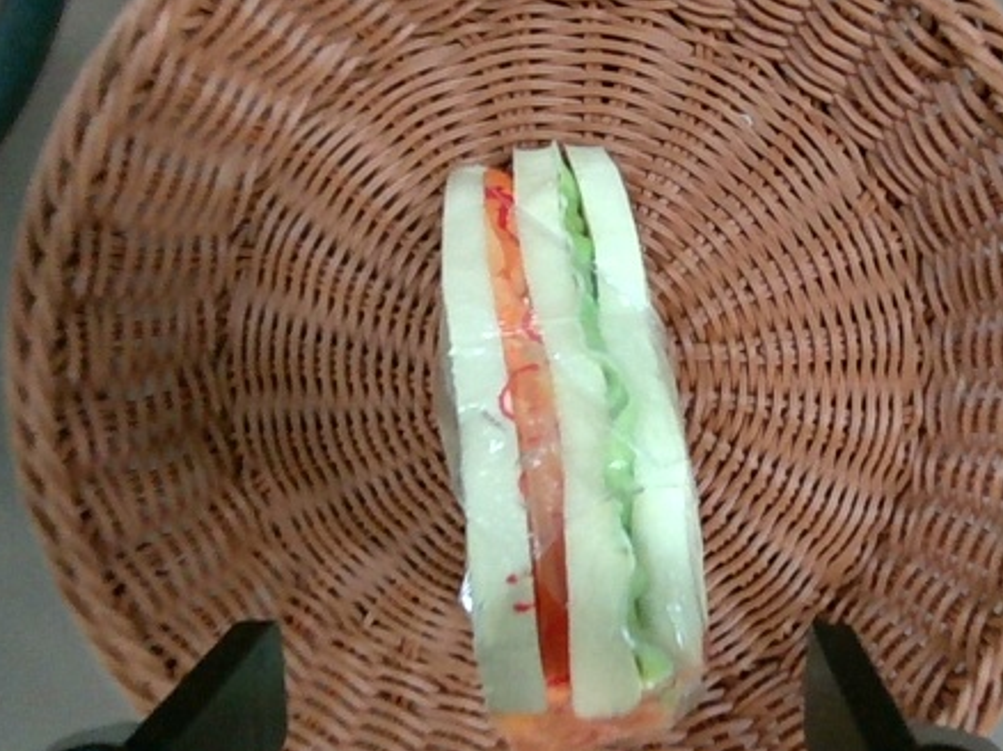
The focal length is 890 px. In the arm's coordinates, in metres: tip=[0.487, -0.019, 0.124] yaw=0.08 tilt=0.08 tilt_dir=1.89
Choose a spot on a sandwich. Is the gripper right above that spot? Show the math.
Sandwich: at (564, 493)
Going straight down, the gripper lands at: (557, 611)
Offset right in the image ≈ 0.001 m
Offset up in the image ≈ 0.021 m
Image right, in the arm's axes = (cos(yaw), sin(yaw)) = (cos(0.08), sin(0.08)) = (0.997, 0.080)
Image up, in the arm's axes = (-sin(yaw), cos(yaw)) = (-0.080, 0.997)
Move = offset right × image right + offset up × image up = 0.001 × (0.997, 0.080) + 0.021 × (-0.080, 0.997) = (-0.001, 0.021) m
Target = tip + move = (0.487, -0.019) + (-0.001, 0.021) = (0.486, 0.002) m
Distance to move = √((-0.001)² + 0.021²) = 0.021 m
Lined up (within 0.02 m)? 0.021 ≥ 0.02, so no
